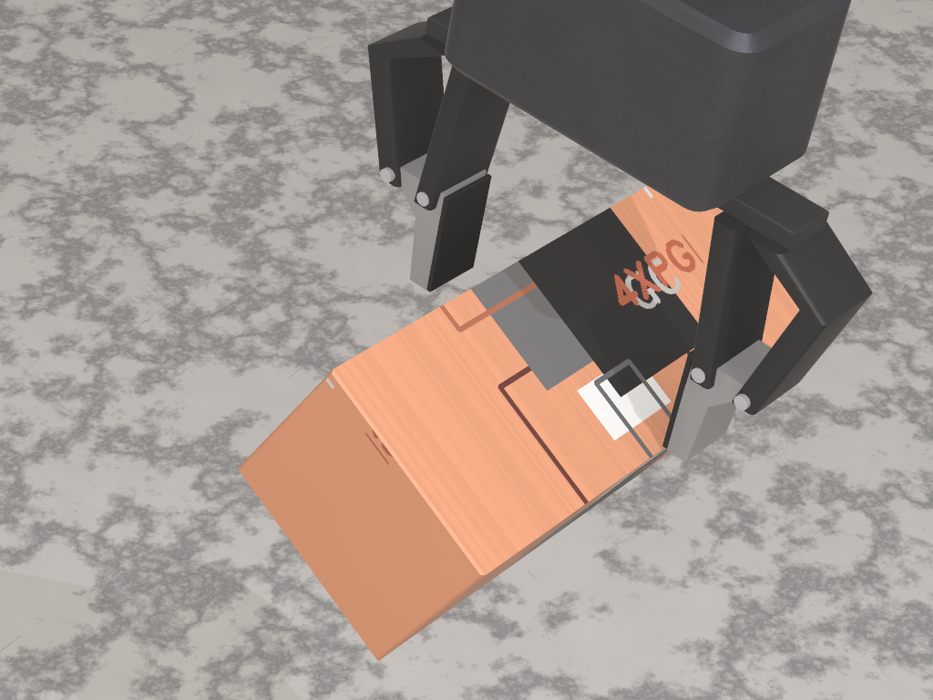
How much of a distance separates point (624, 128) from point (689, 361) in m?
0.077

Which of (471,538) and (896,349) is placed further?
(896,349)

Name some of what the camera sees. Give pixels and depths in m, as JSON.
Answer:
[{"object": "box", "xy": [493, 417], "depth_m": 0.659}]

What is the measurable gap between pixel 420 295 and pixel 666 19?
4.910ft

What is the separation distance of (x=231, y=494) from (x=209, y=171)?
1.557 ft

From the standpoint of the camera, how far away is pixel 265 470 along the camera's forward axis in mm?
677

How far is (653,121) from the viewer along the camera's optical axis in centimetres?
61.2

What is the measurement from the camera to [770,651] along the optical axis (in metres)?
1.746

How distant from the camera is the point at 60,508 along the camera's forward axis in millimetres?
1838

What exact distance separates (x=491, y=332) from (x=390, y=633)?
0.297ft

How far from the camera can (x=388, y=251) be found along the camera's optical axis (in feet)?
7.032

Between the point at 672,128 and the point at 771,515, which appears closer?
the point at 672,128

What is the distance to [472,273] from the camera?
212.0cm

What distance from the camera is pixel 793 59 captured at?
1.989 feet

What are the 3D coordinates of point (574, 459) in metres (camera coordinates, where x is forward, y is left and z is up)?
(0.666, -0.031, -0.031)

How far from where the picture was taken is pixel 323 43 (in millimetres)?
2444

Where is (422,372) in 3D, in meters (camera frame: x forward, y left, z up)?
(0.654, 0.012, -0.006)

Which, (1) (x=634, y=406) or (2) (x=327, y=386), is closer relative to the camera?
(2) (x=327, y=386)
